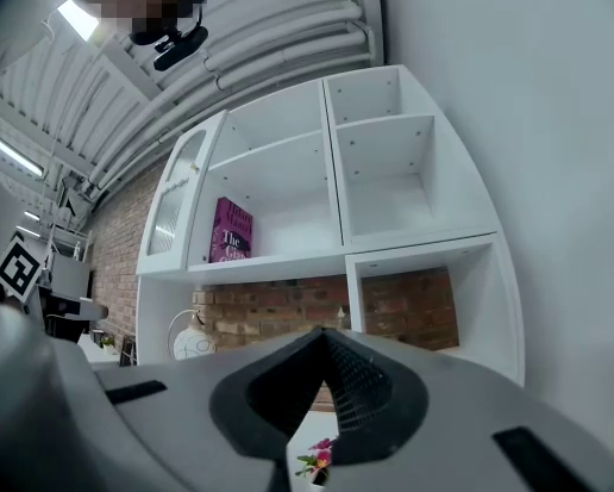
Is pixel (337, 132) more in the foreground than the book at pixel (231, 230)?
Answer: yep
What's the depth to pixel (389, 161) (millimeters)? Use a full sentence.
Answer: Measured from the camera, pixel (389, 161) is 496 millimetres away.
As seen in the photo, which lies farther from the camera: pixel (167, 190) or pixel (160, 256)? Use a full sentence.
Answer: Between pixel (167, 190) and pixel (160, 256), the object deeper in the scene is pixel (167, 190).
How far is it from pixel (337, 132) over to the book at pixel (231, 230) (millimeters)? Use a full sentence.
Answer: The distance separating pixel (337, 132) and the book at pixel (231, 230) is roughly 438 millimetres.
Determine whether pixel (468, 192) or pixel (243, 178) is closer to the camera. Use a full sentence.
Answer: Comparing pixel (468, 192) and pixel (243, 178), the smaller distance from the camera belongs to pixel (468, 192).
